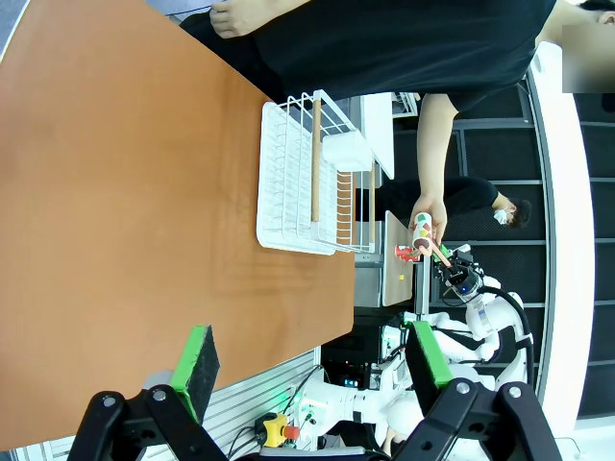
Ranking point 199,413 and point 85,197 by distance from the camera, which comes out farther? Point 85,197.
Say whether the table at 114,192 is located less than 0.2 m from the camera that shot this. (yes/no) No.
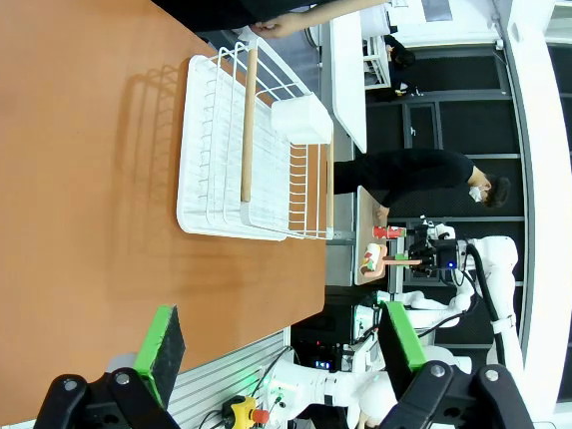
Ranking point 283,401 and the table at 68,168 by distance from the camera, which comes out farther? Point 283,401.
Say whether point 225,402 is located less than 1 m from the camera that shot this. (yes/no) Yes.
